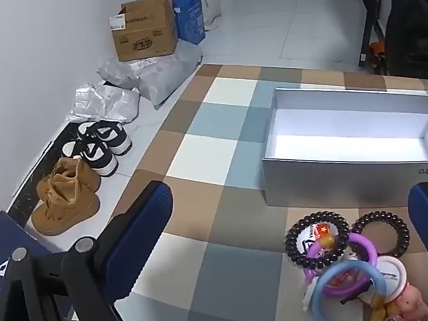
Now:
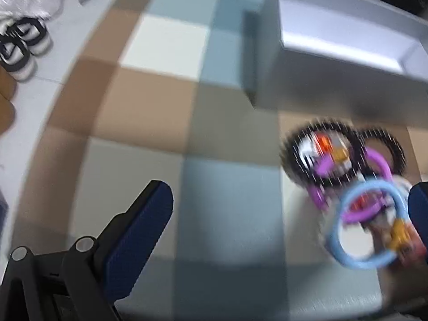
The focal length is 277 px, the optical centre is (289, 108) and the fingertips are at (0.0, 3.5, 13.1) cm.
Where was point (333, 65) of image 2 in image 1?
[315, 165]
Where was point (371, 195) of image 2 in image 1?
[354, 274]
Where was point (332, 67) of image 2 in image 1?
[316, 168]
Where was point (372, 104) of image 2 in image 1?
[371, 191]
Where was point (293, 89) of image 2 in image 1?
[294, 188]
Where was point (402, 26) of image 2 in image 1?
[412, 106]
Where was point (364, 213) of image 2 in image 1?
[348, 289]
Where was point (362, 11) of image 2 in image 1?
[367, 103]
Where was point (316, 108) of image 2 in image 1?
[319, 200]
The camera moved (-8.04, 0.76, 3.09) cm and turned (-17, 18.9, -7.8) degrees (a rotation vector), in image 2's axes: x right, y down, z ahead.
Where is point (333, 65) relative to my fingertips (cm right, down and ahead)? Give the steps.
Same point in image 1: (315, 165)
Lens distortion: small
Corrected for the turn = (315, 165) rotated by (17, -18.9, 7.8) degrees = (220, 78)
Shift in x = 220 − 333 = -113 px
Pixels from centre = 220 − 289 = -69 px
Depth = (focal length × move right − pixels from centre × move ahead) / shift = (277 × (-8.04) − (-69) × 3.09) / (-113) = (-2227.08 − (-213.21)) / (-113) = -2013.87 / (-113) = 17.8 cm
Right of the camera = (x − centre x) × depth / focal length = (333 − 289) × 17.8 / 277 = 2.8 cm
Down from the camera = (y − centre y) × depth / focal length = (65 − 108) × 17.8 / 277 = -2.8 cm
Offset = (right, down, depth) − fingertips = (2.8, -2.8, 17.8) − (0.0, 3.5, 13.1) = (2.8, -6.3, 4.7) cm
If I closed now, would that point be between the fingertips? no
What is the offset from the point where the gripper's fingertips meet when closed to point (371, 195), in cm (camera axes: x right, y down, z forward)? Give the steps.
Same point in image 1: (354, 274)
Lens distortion: noticeable, but triangulation still works here
Corrected for the turn = (354, 274) rotated by (17, -18.9, 7.8) degrees = (244, 176)
Shift in x = 244 − 371 = -127 px
Pixels from centre = 244 − 289 = -45 px
Depth = (focal length × move right − pixels from centre × move ahead) / shift = (277 × (-8.04) − (-45) × 3.09) / (-127) = (-2227.08 − (-139.05)) / (-127) = -2088.03 / (-127) = 16.4 cm
Right of the camera ≈ 5.3 cm
Down from the camera ≈ 5.6 cm
Offset = (right, down, depth) − fingertips = (5.3, 5.6, 16.4) − (0.0, 3.5, 13.1) = (5.3, 2.1, 3.3) cm
If I closed now, would that point be between the fingertips? no
